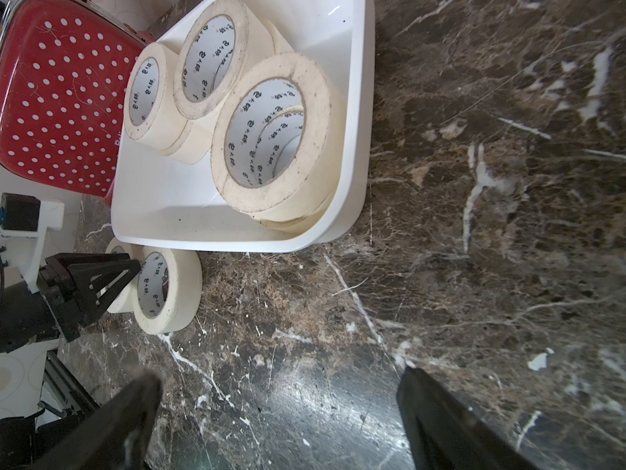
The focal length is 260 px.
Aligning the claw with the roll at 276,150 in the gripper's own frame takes 8 mm left and 37 mm up.
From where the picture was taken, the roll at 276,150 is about 275 mm away.
